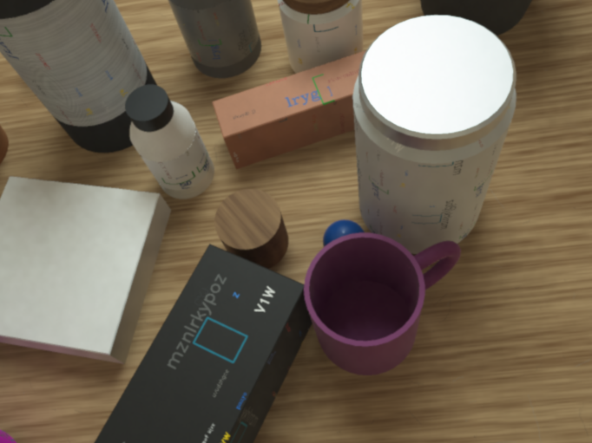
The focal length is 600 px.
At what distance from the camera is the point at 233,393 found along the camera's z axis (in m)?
0.347

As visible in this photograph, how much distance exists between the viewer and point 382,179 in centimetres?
35.9

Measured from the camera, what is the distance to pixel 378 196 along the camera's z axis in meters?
0.383

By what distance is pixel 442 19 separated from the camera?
33.7cm

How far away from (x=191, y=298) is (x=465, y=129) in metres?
0.191

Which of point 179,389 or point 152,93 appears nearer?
point 179,389

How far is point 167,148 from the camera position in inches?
16.64

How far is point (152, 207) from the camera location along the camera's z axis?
450 mm

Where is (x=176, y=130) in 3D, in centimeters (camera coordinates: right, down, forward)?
(-8.3, -6.3, 42.1)

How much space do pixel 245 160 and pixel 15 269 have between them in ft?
0.623

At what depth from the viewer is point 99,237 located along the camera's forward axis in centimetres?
44.4

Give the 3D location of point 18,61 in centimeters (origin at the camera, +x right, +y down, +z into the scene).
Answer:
(-18.9, -10.9, 41.3)

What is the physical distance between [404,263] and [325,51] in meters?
0.195

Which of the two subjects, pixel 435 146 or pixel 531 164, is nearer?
pixel 435 146

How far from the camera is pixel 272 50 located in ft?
1.769

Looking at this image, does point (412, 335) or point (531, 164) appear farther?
point (531, 164)

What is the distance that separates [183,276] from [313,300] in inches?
4.82
